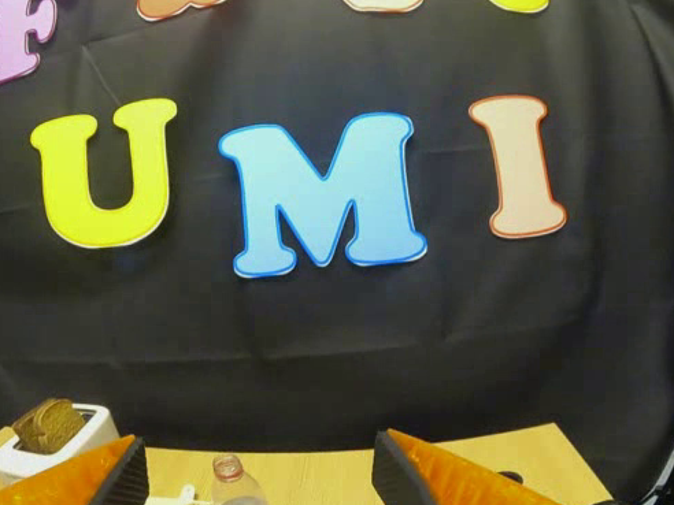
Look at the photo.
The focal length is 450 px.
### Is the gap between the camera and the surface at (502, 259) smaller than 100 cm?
Yes

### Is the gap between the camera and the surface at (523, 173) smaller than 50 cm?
No

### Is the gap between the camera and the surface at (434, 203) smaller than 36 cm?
No

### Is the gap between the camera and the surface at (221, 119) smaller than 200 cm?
Yes

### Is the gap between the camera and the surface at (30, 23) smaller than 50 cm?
No

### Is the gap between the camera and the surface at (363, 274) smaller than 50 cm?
No

